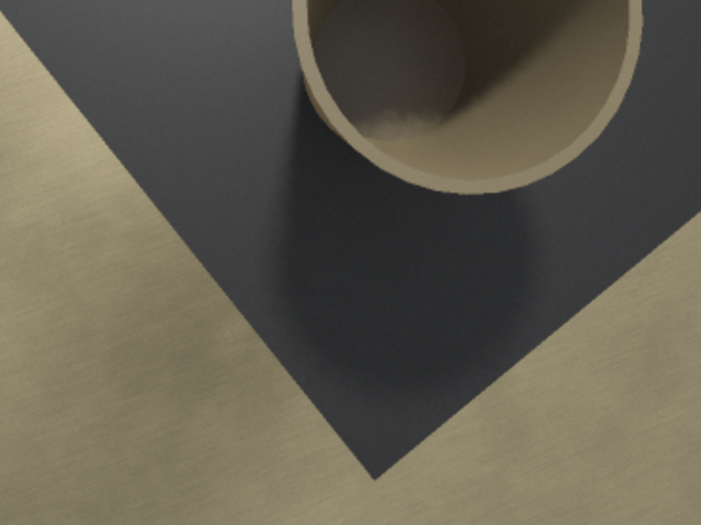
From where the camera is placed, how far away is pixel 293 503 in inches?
11.15

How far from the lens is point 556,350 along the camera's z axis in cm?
29.3

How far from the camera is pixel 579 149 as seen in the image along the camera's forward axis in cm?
19.3

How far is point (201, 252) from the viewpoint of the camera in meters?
0.27

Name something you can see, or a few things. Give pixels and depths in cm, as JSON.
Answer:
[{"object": "cup", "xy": [467, 12], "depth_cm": 26.1}]

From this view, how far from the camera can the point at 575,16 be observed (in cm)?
21.2

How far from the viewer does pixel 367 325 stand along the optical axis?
0.922 ft

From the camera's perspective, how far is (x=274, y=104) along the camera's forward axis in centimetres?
27.0

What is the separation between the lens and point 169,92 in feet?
0.87
